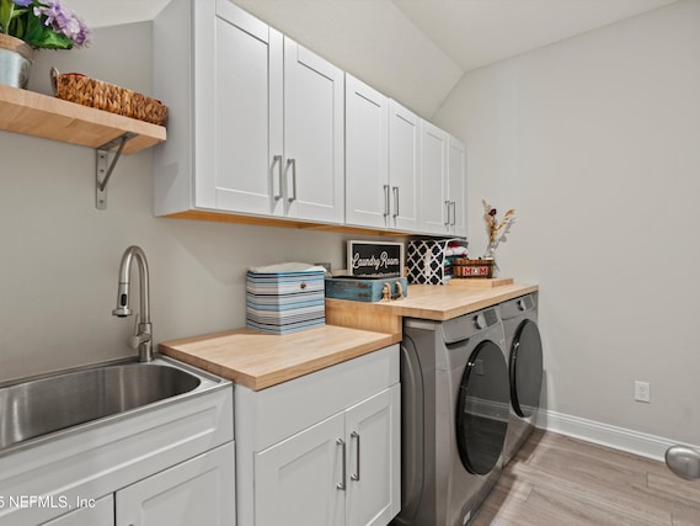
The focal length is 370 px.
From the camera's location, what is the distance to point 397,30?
230 centimetres

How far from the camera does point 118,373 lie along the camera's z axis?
4.32 feet

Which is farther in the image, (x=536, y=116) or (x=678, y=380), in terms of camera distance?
(x=536, y=116)

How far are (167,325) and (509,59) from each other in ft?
9.76

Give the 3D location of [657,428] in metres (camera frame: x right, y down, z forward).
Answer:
(1.91, 1.02, 2.28)

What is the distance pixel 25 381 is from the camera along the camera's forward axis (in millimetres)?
1170

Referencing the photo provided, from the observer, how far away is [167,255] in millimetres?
1540

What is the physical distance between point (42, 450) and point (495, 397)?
1.75 metres

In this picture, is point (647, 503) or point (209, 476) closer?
point (209, 476)

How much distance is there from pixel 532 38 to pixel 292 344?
8.74 ft

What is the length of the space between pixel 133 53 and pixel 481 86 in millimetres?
2496

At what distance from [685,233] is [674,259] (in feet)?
0.53

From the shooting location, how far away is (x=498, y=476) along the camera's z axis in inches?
80.3

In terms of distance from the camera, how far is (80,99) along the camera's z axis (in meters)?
1.12

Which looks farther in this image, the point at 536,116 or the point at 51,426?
the point at 536,116

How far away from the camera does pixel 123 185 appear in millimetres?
1420

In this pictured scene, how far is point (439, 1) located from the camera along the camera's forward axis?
2.17 metres

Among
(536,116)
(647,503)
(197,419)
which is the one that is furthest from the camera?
(536,116)

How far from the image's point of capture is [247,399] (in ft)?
3.63

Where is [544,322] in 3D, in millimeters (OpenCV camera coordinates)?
(1421, 432, 2687)

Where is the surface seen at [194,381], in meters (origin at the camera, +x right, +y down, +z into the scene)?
(-0.50, 0.38, 1.19)

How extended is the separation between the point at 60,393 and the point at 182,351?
0.37m

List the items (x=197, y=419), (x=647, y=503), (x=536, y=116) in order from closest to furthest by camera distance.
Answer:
(x=197, y=419)
(x=647, y=503)
(x=536, y=116)
